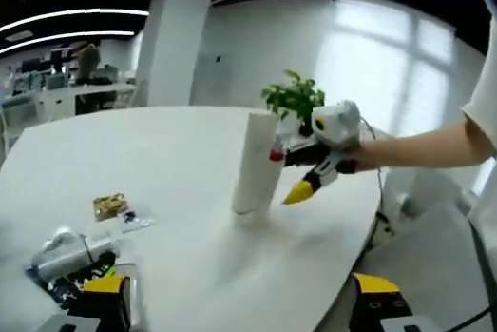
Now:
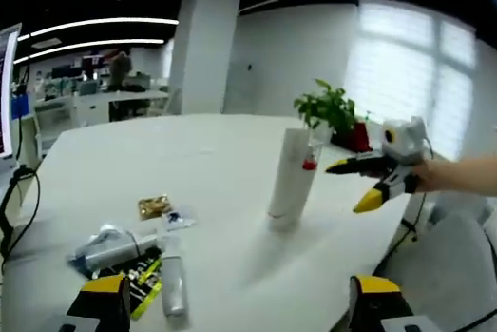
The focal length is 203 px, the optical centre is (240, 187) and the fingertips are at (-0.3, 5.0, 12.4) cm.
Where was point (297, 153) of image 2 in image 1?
[262, 141]
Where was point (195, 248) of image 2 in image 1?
[153, 251]
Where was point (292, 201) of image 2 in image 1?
[258, 195]
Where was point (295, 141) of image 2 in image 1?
[258, 127]
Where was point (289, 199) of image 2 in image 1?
[255, 193]
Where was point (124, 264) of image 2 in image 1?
[79, 273]
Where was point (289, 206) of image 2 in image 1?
[255, 201]
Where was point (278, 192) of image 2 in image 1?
[243, 186]
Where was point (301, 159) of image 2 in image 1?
[267, 149]
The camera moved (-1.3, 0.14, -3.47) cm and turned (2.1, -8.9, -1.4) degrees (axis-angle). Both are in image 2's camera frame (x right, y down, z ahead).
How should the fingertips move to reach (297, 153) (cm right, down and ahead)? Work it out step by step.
In image 1: (262, 141)
Lens distortion: small
Without the rotation = (262, 141) rotated by (-2.1, 8.9, 1.4) degrees = (295, 148)
Disparity in y = 148 − 153 = -5 px, too small to triangulate
Depth ≈ 30.6 cm
Right of the camera ≈ 9.0 cm
Down from the camera ≈ -5.3 cm
From the fingertips = (right, down, depth) − fingertips = (9.0, -5.3, 30.6) − (-0.3, 5.0, 12.4) = (9.3, -10.3, 18.2) cm
Would the fingertips close on that exact spot? no
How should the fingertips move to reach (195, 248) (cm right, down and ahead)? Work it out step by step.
In image 1: (153, 251)
Lens distortion: too large to triangulate
Depth ≈ 30.5 cm
Right of the camera ≈ -7.2 cm
Down from the camera ≈ 9.7 cm
From the fingertips = (right, down, depth) − fingertips = (-7.2, 9.7, 30.5) − (-0.3, 5.0, 12.4) = (-6.9, 4.7, 18.1) cm
Would the fingertips close on that exact spot? no
